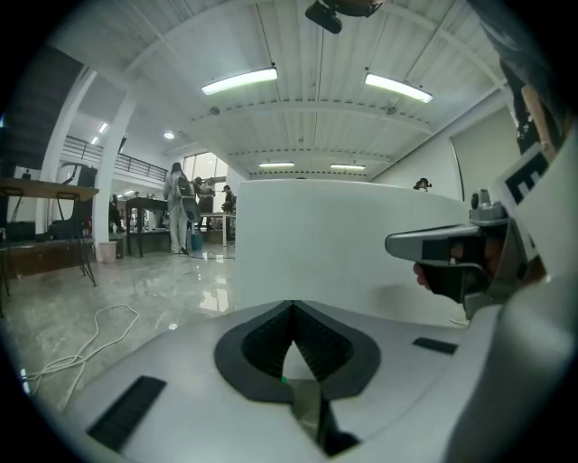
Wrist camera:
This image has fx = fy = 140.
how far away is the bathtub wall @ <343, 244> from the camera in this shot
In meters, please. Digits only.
0.280
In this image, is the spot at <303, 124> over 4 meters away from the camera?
no
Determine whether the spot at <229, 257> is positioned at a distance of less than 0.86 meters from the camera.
no
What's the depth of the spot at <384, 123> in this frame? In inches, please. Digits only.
92.3
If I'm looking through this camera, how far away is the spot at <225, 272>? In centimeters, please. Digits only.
134.0
